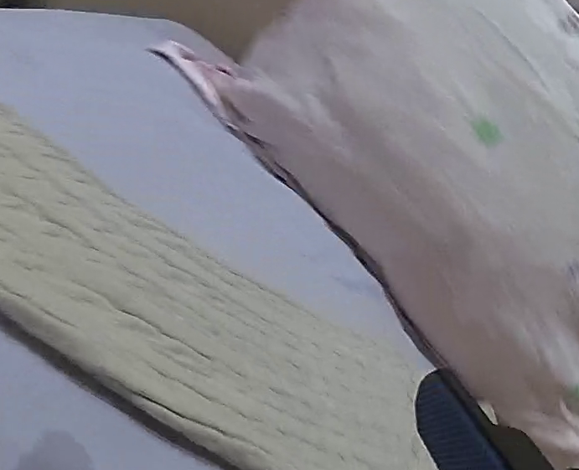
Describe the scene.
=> A long cream or pale green strip, apparently folded fabric, lies diagonally across a pale bluish-grey surface. A large, blurry whitish-pink item with small green spots fills the upper right. A dark, ridged part pokes in at the bottom right.
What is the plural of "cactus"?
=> Cacti or cactuses
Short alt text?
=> Folded cream cloth beside a whitish-pink item
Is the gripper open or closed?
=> Can't tell from this view
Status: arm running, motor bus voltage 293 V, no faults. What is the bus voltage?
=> 293 V
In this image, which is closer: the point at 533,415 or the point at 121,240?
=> point at 121,240
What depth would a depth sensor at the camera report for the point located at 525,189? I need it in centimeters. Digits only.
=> 37.3
